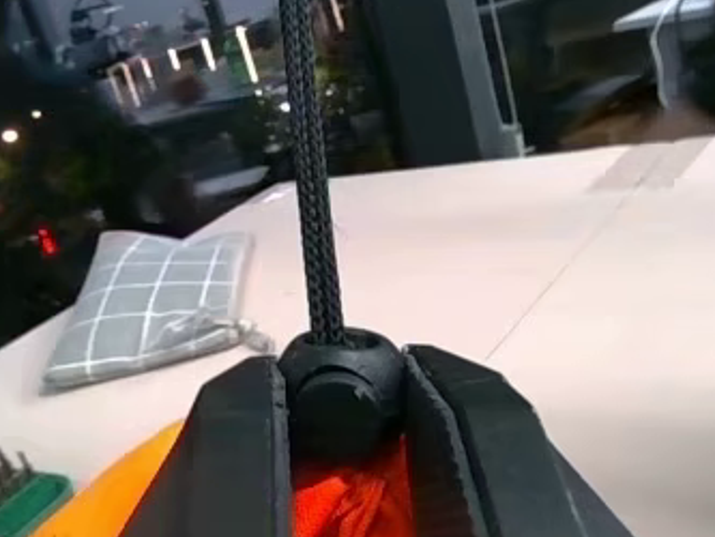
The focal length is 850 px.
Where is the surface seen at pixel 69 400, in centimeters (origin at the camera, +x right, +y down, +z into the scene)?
(-17.5, 8.1, 49.9)

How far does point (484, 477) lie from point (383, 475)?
1.10 inches

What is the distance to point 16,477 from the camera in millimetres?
371

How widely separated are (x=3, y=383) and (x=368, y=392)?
1.747 feet

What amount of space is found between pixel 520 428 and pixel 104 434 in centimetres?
39.2

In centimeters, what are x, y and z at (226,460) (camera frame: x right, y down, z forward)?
(-1.1, 1.7, 7.3)

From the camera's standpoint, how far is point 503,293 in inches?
18.71

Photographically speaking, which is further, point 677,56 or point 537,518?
point 677,56

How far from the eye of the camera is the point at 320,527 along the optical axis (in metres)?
0.096

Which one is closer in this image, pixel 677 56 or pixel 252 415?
pixel 252 415

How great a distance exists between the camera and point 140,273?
0.595m

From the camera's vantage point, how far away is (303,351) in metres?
0.101

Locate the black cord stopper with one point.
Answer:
[342, 392]

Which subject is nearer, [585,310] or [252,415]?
[252,415]

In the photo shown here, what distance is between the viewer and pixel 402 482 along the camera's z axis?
0.319 feet

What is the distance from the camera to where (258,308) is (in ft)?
1.826

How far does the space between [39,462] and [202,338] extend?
12.6cm

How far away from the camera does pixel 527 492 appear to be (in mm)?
71
